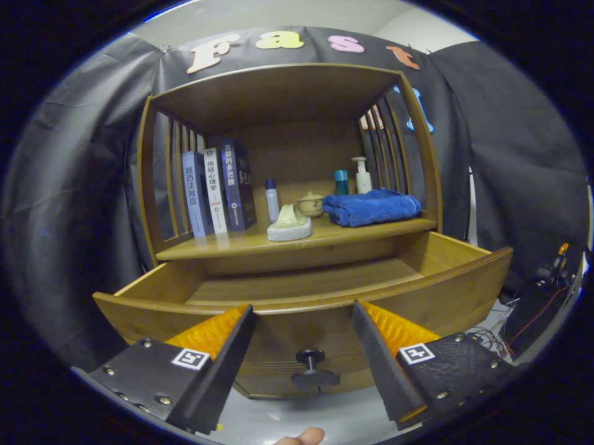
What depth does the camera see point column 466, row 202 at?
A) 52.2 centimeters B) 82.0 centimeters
B
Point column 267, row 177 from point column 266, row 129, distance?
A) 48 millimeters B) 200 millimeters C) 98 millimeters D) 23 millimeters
B
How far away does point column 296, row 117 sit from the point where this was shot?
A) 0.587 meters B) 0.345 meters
A
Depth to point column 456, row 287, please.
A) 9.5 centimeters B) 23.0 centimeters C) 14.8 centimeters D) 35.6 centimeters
C
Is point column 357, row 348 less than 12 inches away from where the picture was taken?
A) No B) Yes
B
